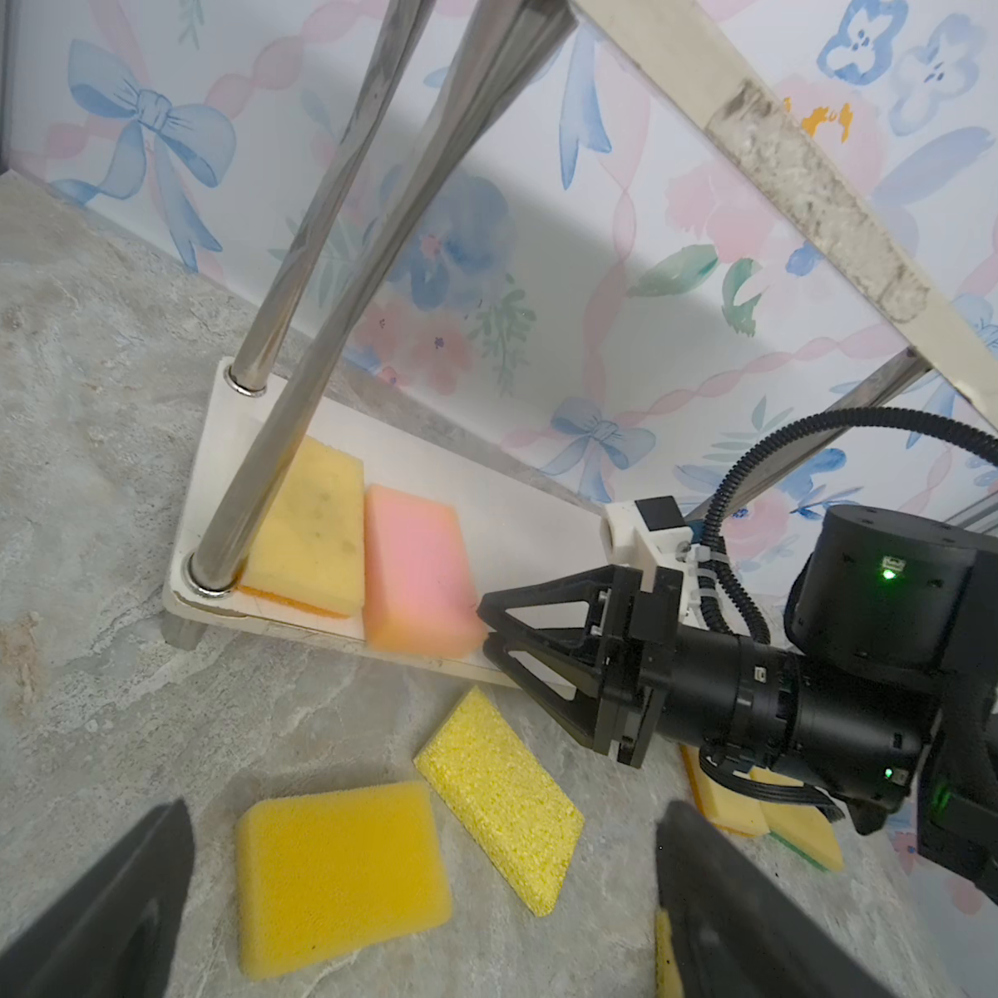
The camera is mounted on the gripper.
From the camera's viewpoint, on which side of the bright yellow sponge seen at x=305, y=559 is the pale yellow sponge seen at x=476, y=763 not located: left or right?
left

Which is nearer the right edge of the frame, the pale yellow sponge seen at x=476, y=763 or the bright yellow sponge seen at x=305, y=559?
the pale yellow sponge

